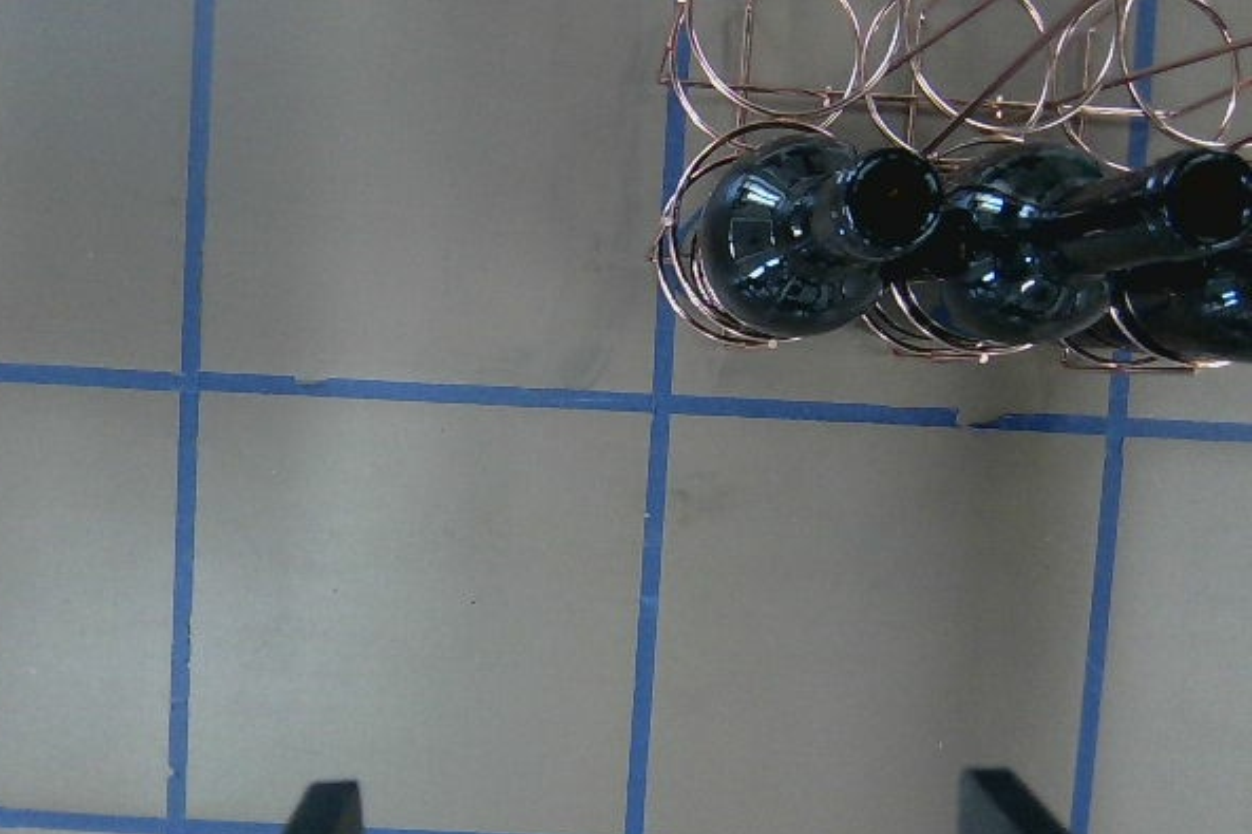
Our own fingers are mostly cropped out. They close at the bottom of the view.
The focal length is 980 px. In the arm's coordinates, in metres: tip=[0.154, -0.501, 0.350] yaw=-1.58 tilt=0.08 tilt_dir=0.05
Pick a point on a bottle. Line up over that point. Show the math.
Bottle: at (803, 220)
Spot straight below the gripper: (611, 542)
Error right in the picture: about 0.062 m
Error up in the picture: about 0.128 m
Picture right, in the arm's axes = (cos(yaw), sin(yaw)) = (cos(-1.58), sin(-1.58)) = (-0.009, -1.000)
Picture up, in the arm's axes = (-sin(yaw), cos(yaw)) = (1.000, -0.009)
Move = error right * picture right + error up * picture up = 0.062 * (-0.009, -1.000) + 0.128 * (1.000, -0.009) = (0.127, -0.063) m
Goal = tip + move = (0.154, -0.501) + (0.127, -0.063) = (0.281, -0.564) m
Length of the move = sqrt(0.127^2 + (-0.063)^2) = 0.142 m
Lined up already (within 0.02 m)? 0.142 >= 0.02, so no
